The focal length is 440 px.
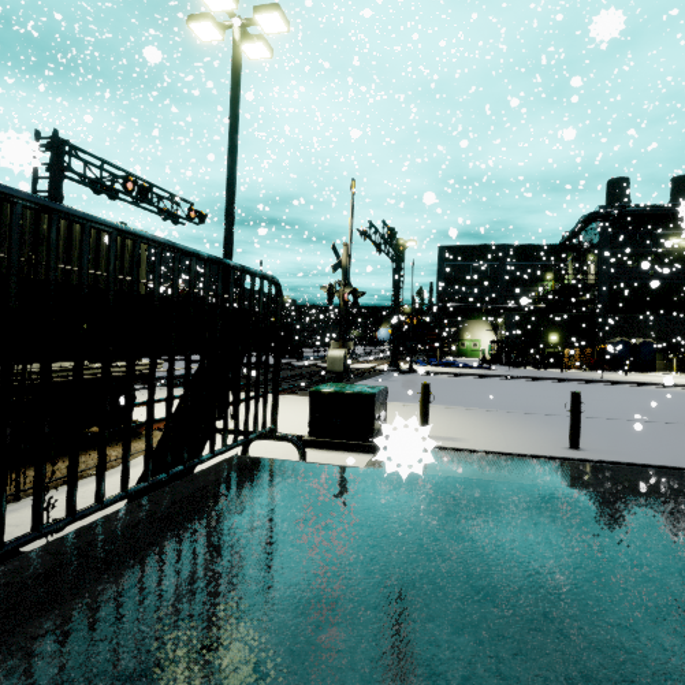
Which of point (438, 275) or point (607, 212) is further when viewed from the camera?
point (438, 275)

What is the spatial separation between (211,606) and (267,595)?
135 mm

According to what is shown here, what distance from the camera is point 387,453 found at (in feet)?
4.13

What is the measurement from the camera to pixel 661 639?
978 millimetres

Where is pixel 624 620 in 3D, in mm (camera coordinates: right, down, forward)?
(698, 684, 1048)

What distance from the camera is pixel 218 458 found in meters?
8.17

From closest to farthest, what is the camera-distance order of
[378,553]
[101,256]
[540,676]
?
[540,676], [378,553], [101,256]

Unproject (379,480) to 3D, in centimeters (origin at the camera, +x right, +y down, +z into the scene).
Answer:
(19, 65, 209)

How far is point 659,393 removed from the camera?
858 inches

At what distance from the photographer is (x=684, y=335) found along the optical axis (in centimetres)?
3584

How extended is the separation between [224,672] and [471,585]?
653mm

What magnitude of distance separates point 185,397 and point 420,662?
118 cm

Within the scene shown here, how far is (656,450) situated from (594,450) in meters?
1.42

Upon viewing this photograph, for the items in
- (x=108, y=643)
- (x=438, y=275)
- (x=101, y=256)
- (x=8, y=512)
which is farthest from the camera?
(x=438, y=275)

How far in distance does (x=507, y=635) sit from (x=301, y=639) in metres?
0.47

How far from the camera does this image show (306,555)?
1381mm

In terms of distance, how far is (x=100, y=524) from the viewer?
5.28ft

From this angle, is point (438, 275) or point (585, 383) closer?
point (585, 383)

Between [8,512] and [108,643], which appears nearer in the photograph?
[108,643]

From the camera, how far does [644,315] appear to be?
120ft

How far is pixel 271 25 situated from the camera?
34.8 feet

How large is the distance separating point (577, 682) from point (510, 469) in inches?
279

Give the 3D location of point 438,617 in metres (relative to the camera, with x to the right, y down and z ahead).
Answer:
(0.24, 0.67, 1.07)
